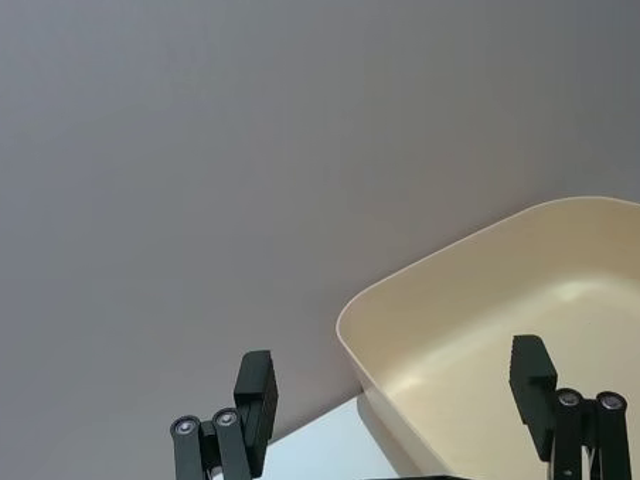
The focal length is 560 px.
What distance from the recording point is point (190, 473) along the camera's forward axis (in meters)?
0.144

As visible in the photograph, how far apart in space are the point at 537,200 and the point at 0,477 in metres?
0.442

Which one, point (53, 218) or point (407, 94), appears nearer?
point (53, 218)

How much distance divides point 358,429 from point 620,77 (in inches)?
14.58

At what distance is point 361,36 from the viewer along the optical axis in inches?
14.38

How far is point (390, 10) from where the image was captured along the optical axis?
14.46 inches

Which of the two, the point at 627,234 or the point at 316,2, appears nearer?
the point at 316,2

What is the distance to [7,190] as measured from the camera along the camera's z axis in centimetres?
31.2

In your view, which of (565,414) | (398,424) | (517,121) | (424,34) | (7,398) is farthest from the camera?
(517,121)

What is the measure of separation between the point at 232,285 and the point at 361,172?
0.119m

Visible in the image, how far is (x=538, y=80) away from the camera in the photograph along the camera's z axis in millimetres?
433

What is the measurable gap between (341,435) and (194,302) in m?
0.145

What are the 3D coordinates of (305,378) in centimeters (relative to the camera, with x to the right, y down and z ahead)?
(-1.1, 10.5, 42.2)

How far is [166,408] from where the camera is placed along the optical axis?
1.267 ft

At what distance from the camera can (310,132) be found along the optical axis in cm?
37.1

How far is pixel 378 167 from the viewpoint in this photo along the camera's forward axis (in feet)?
1.308

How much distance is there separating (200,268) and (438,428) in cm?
18.6

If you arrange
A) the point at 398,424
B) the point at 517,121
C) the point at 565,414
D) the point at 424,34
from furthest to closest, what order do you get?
the point at 517,121
the point at 424,34
the point at 398,424
the point at 565,414

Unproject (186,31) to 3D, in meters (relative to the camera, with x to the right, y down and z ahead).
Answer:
(-0.075, -0.117, 0.324)

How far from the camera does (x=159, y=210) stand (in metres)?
0.347

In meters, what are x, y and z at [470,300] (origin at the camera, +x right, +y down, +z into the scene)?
(0.122, 0.049, 0.440)

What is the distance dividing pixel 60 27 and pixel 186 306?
175 mm
